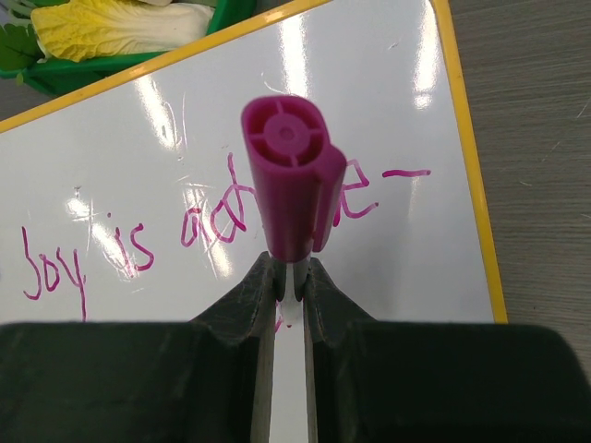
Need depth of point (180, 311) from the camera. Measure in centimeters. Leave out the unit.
21.2
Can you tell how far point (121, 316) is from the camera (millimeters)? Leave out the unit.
223
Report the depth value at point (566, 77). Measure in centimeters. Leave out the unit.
28.9
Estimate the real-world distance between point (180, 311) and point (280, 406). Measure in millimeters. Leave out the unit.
81
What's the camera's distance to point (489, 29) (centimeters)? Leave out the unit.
32.7
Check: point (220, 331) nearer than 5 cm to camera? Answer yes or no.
No
